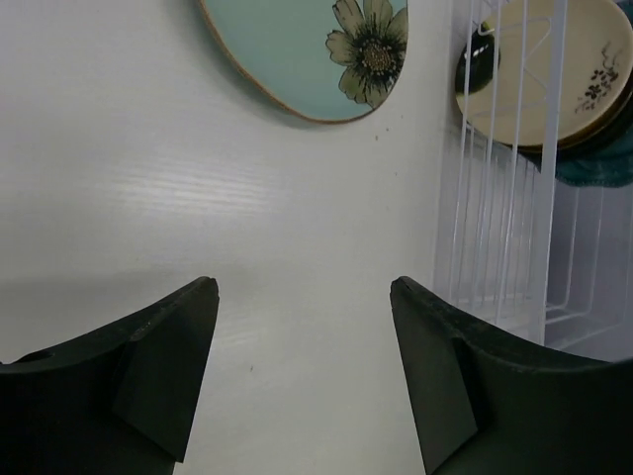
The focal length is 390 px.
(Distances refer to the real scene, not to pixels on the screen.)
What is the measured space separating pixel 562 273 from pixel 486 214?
0.31 meters

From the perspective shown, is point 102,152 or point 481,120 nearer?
point 102,152

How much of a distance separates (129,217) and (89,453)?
160 millimetres

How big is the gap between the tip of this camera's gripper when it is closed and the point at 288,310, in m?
0.14

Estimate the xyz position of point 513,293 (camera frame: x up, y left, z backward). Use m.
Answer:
(-0.071, -0.276, -0.546)

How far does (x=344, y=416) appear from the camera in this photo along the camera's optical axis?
0.33m

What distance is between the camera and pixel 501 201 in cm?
50.8

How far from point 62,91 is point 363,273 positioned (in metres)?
0.24

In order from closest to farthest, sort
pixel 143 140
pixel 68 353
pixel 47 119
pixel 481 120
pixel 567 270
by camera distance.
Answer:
pixel 68 353
pixel 47 119
pixel 143 140
pixel 481 120
pixel 567 270

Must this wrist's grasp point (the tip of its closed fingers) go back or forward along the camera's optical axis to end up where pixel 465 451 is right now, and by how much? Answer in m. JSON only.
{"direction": "back", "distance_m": 0.068}

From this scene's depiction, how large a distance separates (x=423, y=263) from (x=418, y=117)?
146mm

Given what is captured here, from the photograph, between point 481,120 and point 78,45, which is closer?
point 78,45

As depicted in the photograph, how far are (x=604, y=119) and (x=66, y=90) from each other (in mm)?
428

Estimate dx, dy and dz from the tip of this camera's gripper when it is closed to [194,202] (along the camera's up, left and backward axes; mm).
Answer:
(41, 69, -83)

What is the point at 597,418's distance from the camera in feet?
0.16

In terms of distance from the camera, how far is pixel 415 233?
38.3cm

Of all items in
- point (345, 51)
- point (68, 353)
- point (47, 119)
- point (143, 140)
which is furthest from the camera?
point (345, 51)

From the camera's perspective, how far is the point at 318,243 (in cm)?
30.0

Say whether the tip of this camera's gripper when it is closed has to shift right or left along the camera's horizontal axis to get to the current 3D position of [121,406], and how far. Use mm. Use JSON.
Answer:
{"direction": "left", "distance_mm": 35}

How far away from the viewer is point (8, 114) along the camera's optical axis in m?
0.17

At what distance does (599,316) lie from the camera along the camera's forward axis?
63.5cm

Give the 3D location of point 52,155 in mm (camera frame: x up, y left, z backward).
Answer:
(42, 129, -185)

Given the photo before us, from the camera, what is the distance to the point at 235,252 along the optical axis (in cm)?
25.3

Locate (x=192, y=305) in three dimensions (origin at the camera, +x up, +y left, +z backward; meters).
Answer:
(-0.020, 0.040, -0.122)

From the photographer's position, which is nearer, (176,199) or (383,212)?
(176,199)

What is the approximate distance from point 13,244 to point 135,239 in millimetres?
53

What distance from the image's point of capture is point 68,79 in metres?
0.19
